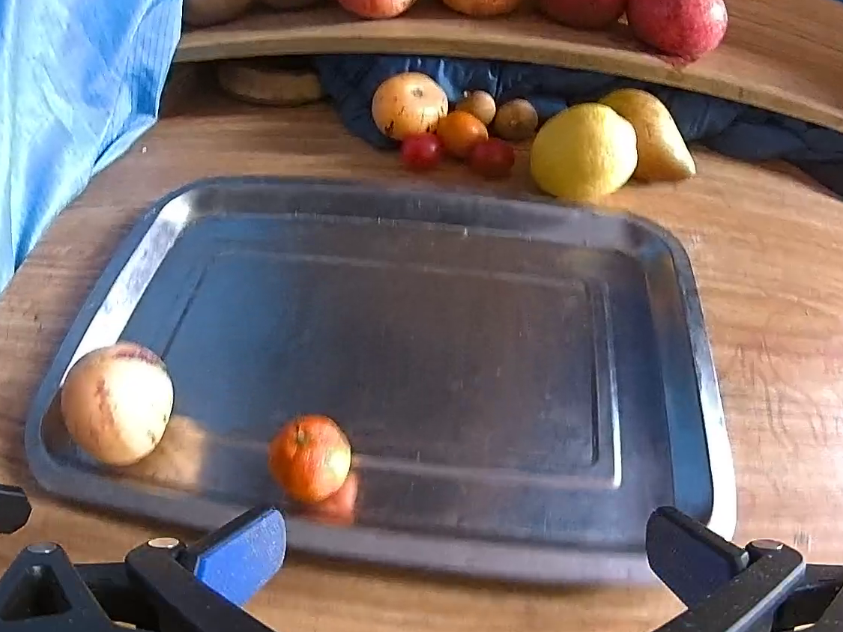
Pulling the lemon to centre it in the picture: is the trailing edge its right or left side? right
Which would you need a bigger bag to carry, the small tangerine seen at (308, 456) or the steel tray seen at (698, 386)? the steel tray
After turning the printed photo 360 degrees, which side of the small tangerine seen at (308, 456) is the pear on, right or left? right
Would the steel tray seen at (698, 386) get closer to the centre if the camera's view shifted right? yes
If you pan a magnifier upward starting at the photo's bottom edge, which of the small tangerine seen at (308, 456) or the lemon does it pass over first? the small tangerine
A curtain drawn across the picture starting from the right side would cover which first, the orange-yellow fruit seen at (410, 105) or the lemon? the lemon
